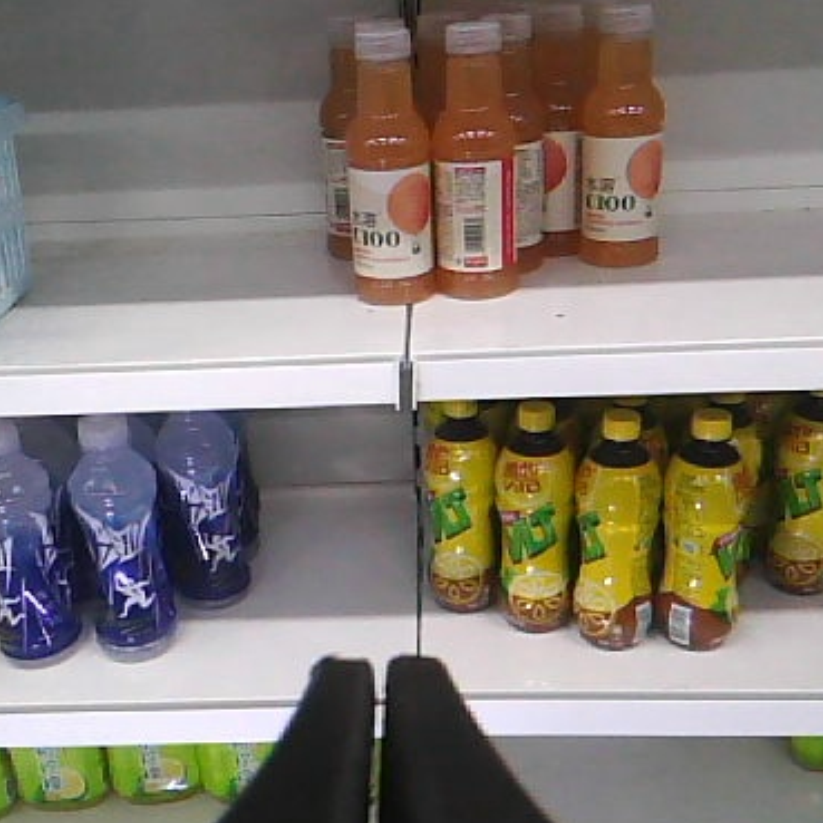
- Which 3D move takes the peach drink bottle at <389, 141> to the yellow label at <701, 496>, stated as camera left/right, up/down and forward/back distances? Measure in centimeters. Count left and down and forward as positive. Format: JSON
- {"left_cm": -24.2, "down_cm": 25.8, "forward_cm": 5.8}
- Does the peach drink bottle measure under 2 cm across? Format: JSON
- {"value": false}
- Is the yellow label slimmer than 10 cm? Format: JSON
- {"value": true}
